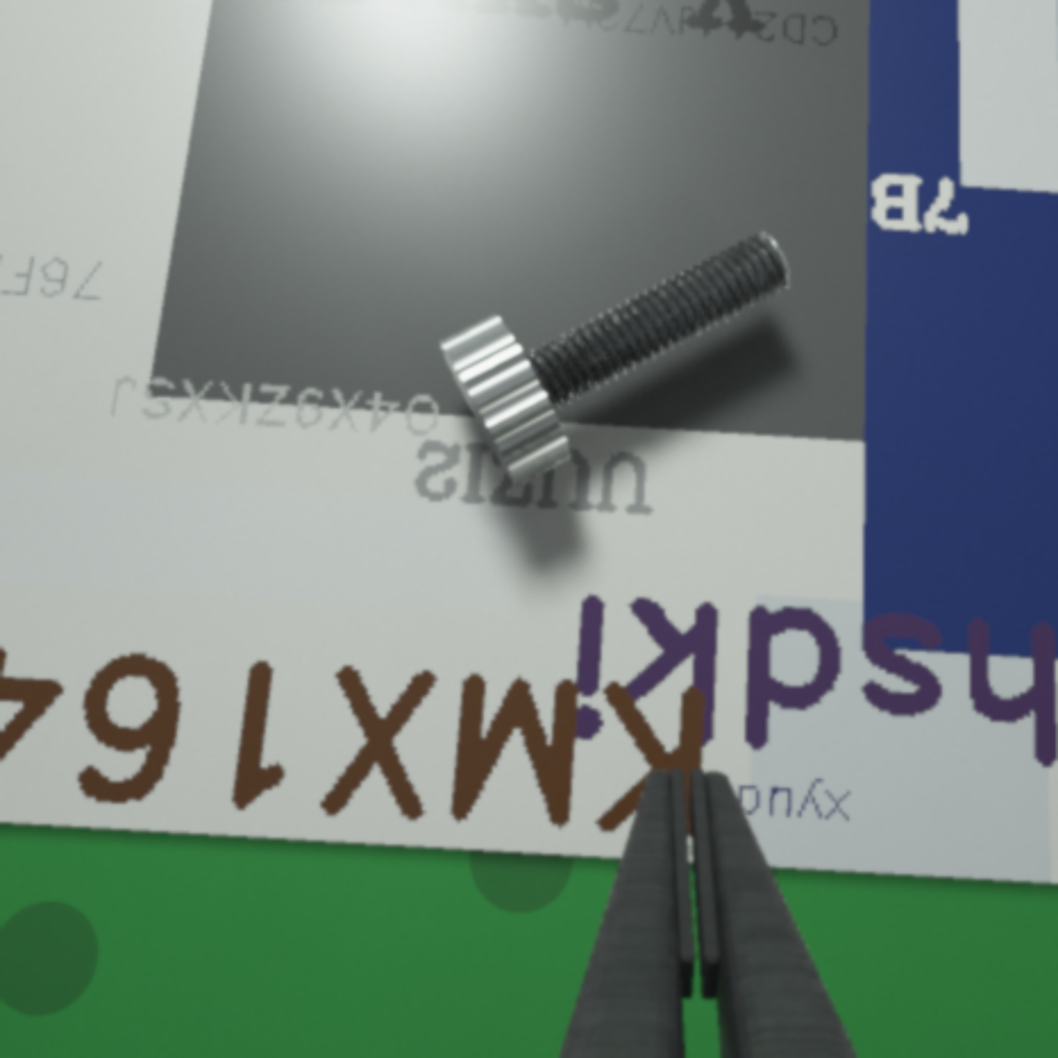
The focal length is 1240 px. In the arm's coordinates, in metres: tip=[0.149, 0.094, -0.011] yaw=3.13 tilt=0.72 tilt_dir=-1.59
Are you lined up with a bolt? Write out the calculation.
Bolt: pixel (598, 350)
Where the gripper would land, going straight down: (656, 771)
Gap right in the image ≈ -0.012 m
Gap up in the image ≈ 0.072 m
Image right, in the arm's axes = (cos(yaw), sin(yaw)) = (cos(3.13), sin(3.13)) = (-1.000, 0.012)
Image up, in the arm's axes = (-sin(yaw), cos(yaw)) = (-0.012, -1.000)
Move = gap right × image right + gap up × image up = -0.012 × (-1.000, 0.012) + 0.072 × (-0.012, -1.000) = (0.011, -0.072) m
New position = tip + move = (0.149, 0.094) + (0.011, -0.072) = (0.160, 0.022) m
Distance to move = √(0.011² + (-0.072)²) = 0.073 m
Lined up (within 0.02 m)? 0.073 ≥ 0.02, so no
